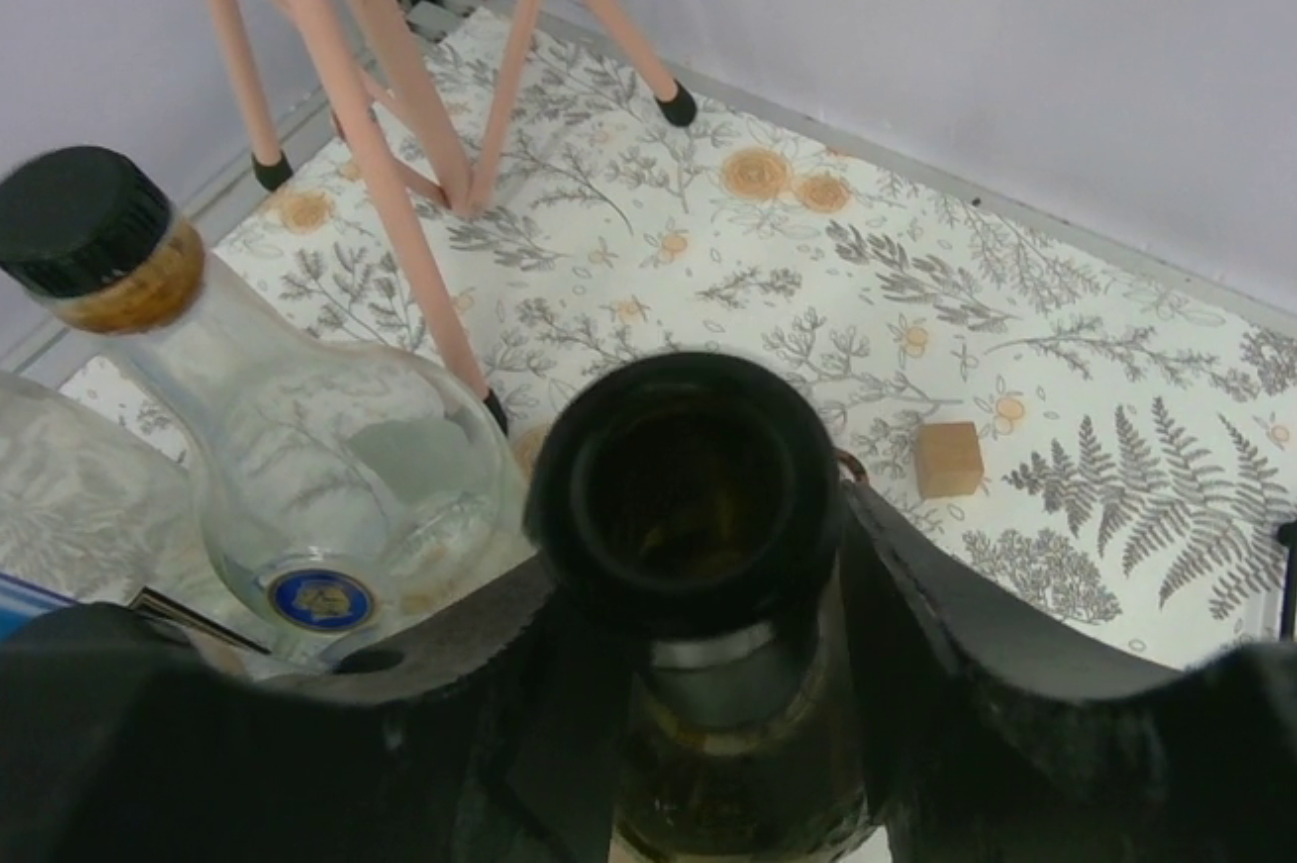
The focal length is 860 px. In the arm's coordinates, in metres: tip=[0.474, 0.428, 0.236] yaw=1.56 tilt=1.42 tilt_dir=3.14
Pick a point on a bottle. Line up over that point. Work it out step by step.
Bottle: at (361, 487)
Going straight down, the gripper lands at: (768, 733)
Error right in the picture: about -0.102 m
Error up in the picture: about 0.033 m
Picture right, in the arm's axes = (cos(yaw), sin(yaw)) = (cos(1.56), sin(1.56)) = (0.011, 1.000)
Picture up, in the arm's axes = (-sin(yaw), cos(yaw)) = (-1.000, 0.011)
Move = error right * picture right + error up * picture up = -0.102 * (0.011, 1.000) + 0.033 * (-1.000, 0.011) = (-0.034, -0.102) m
Goal = tip + move = (0.474, 0.428) + (-0.034, -0.102) = (0.440, 0.326) m
Length of the move = sqrt((-0.034)^2 + (-0.102)^2) = 0.108 m
Lined up before the move (within 0.02 m)? 0.108 >= 0.02, so no
